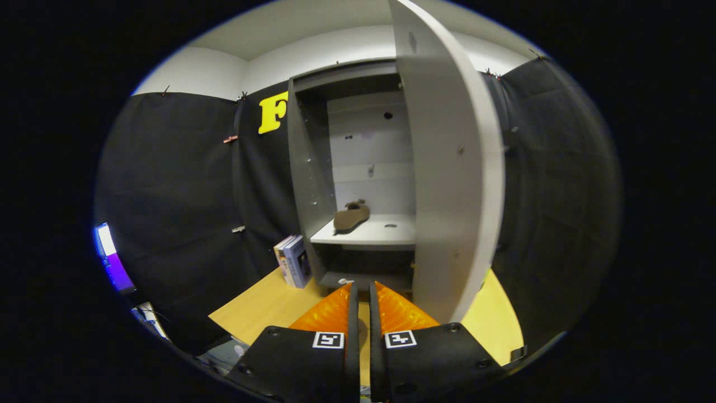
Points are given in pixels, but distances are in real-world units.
The direct distance between point (404, 209) and point (493, 277) works out to 53.0cm.
Looking through the camera, point (493, 277) is about 58.1cm away.
Measured from the camera, point (321, 101) is 57.7cm away.
From the lens, point (348, 109) is about 62.5cm away.
The straight-line distance between point (351, 157) and point (388, 179) is 18.0cm.
The real-world distance between point (321, 101) and point (307, 228) is approximately 54.4cm.
